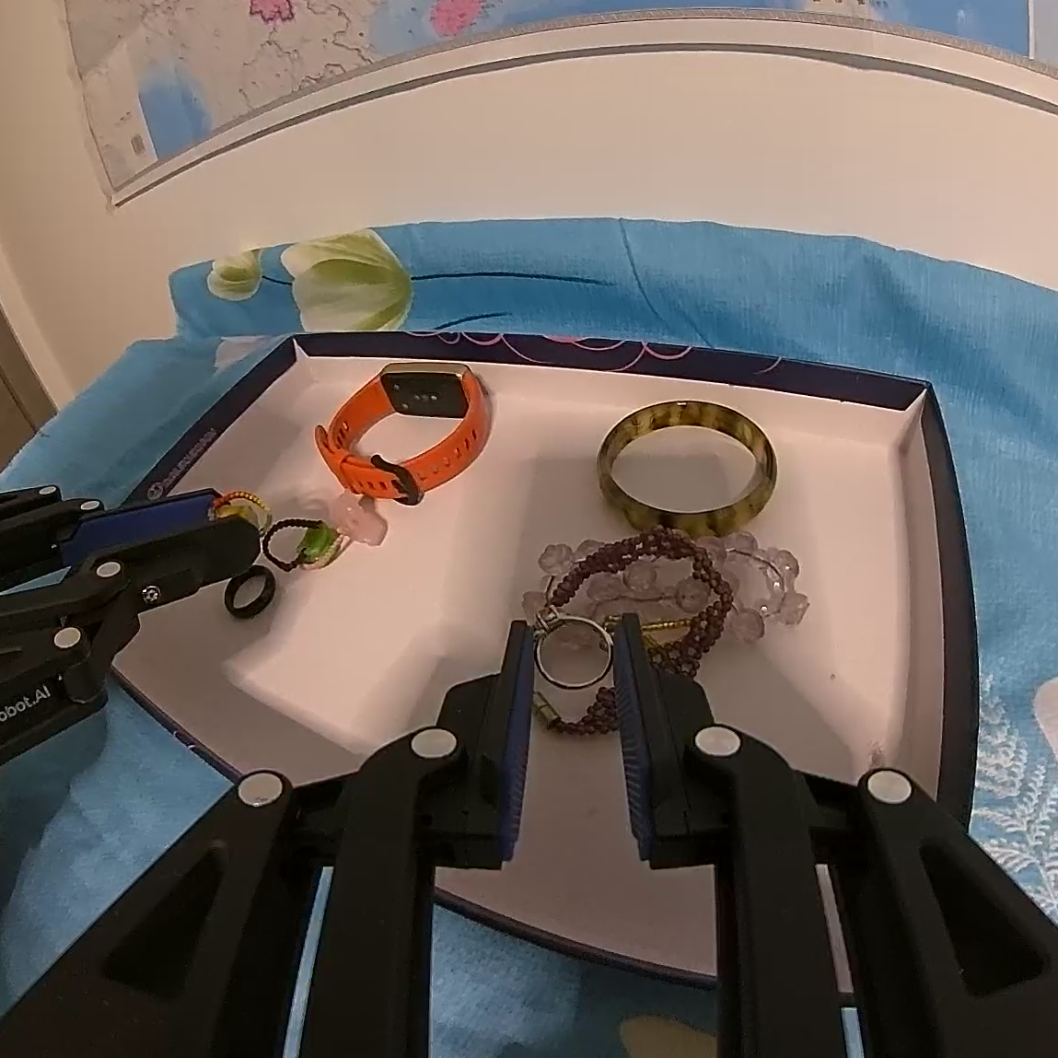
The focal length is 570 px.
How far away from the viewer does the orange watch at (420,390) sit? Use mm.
About 230 millimeters.
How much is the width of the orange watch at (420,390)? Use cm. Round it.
About 7 centimeters.
